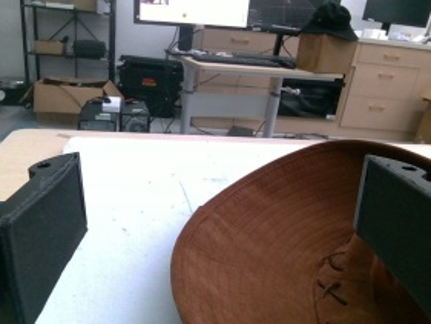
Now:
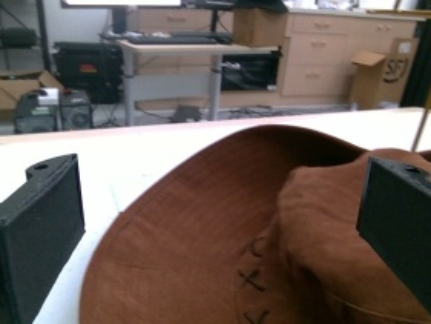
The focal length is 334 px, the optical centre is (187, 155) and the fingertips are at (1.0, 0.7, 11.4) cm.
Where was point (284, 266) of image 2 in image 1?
[369, 283]
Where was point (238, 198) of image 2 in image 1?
[314, 211]
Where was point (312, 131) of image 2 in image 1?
[400, 149]
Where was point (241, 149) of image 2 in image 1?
[320, 162]
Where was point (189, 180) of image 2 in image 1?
[264, 186]
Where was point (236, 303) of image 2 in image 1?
[317, 312]
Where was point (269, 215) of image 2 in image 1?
[346, 232]
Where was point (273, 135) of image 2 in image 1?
[355, 151]
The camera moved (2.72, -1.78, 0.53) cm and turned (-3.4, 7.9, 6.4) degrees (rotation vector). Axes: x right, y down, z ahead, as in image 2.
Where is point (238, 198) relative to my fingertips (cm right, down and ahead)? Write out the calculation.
Match in image 1: (314, 211)
Lens distortion: small
Corrected for the turn = (314, 211) rotated by (3.4, -7.9, -6.4) degrees = (267, 178)
Shift in x = 267 - 238 = 29 px
Pixels from centre = 267 - 187 = 80 px
Depth = (focal length * move right - pixels from centre * move ahead) / shift = (334 * 2.72 - 80 * 0.53) / 29 = (908.48 - 42.4) / 29 = 866.08 / 29 = 29.9 cm
Right of the camera = (x - centre x) * depth / focal length = (238 - 187) * 29.9 / 334 = 4.6 cm
Down from the camera = (y - centre y) * depth / focal length = (198 - 155) * 29.9 / 334 = 3.8 cm
Offset = (right, down, depth) - fingertips = (4.6, 3.8, 29.9) - (1.0, 0.7, 11.4) = (3.6, 3.1, 18.5) cm
Between the fingers? no
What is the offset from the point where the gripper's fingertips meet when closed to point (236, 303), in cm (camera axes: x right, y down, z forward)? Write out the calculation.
Match in image 1: (317, 312)
Lens distortion: small
Corrected for the turn = (317, 312) rotated by (3.4, -7.9, -6.4) degrees = (278, 270)
Shift in x = 278 - 236 = 42 px
Pixels from centre = 278 - 187 = 91 px
Depth = (focal length * move right - pixels from centre * move ahead) / shift = (334 * 2.72 - 91 * 0.53) / 42 = (908.48 - 48.23) / 42 = 860.25 / 42 = 20.5 cm
Right of the camera = (x - centre x) * depth / focal length = (236 - 187) * 20.5 / 334 = 3.0 cm
Down from the camera = (y - centre y) * depth / focal length = (303 - 155) * 20.5 / 334 = 9.1 cm
Offset = (right, down, depth) - fingertips = (3.0, 9.1, 20.5) - (1.0, 0.7, 11.4) = (2.0, 8.4, 9.1) cm
Between the fingers? no
